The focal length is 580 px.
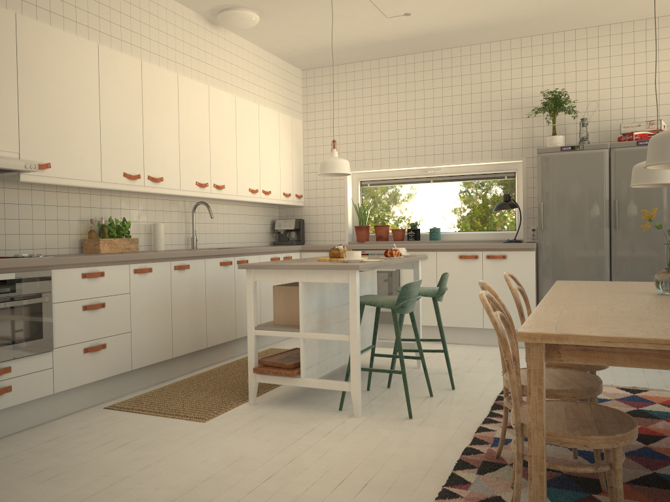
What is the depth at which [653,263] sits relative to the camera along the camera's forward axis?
4693mm

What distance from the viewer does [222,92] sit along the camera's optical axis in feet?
16.8

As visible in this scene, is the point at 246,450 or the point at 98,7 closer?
the point at 246,450

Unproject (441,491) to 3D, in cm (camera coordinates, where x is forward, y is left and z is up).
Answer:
(227, -42, -96)

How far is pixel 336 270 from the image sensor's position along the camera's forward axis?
10.8ft

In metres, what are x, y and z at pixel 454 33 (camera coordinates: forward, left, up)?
(5.41, -1.11, 1.99)

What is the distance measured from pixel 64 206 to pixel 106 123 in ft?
2.12

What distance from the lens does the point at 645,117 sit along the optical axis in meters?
5.15

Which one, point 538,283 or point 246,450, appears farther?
point 538,283

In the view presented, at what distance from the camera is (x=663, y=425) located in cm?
302

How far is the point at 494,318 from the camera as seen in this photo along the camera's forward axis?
1827 mm

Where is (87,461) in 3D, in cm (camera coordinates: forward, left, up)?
(269, 115, -100)

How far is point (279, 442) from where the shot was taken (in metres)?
2.90

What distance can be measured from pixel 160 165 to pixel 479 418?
288 centimetres

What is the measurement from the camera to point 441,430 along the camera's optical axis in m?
3.03

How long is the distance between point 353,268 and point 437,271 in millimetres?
2341

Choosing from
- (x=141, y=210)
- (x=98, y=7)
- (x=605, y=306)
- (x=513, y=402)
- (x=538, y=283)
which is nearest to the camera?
(x=513, y=402)

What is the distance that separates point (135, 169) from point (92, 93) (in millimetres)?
594

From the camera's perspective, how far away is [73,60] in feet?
12.0

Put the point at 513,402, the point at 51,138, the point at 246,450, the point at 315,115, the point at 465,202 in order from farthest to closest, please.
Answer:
the point at 315,115, the point at 465,202, the point at 51,138, the point at 246,450, the point at 513,402

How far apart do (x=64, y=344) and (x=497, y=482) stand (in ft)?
7.99

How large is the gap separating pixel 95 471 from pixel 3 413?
2.69 feet

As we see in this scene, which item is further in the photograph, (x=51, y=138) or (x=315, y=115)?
(x=315, y=115)
